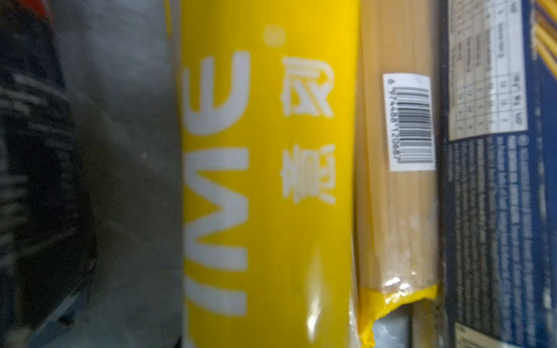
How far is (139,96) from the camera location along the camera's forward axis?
0.325 feet

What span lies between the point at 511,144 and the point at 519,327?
0.185 ft

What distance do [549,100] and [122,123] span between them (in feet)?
0.509

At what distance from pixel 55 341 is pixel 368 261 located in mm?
123

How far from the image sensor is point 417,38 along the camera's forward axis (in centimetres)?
11.0

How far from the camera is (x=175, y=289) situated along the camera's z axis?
4.08 inches

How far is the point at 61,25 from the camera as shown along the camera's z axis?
8.9 centimetres

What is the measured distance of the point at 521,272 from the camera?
0.285 feet

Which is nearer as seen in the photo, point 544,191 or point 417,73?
point 544,191

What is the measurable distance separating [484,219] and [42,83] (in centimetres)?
14.4

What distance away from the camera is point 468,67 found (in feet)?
0.339

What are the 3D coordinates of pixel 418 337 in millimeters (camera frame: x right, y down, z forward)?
(72, 80, 134)

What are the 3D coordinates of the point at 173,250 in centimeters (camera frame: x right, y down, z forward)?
(-4.6, 3.1, 10.4)

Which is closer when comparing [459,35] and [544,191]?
[544,191]

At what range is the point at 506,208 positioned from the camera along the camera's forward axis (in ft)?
0.298

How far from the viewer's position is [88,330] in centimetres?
9.1

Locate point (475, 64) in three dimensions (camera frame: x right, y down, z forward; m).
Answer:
(0.077, -0.040, 0.101)

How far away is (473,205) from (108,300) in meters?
0.145

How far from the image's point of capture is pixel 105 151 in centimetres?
9.4

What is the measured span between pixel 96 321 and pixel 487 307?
14.4cm
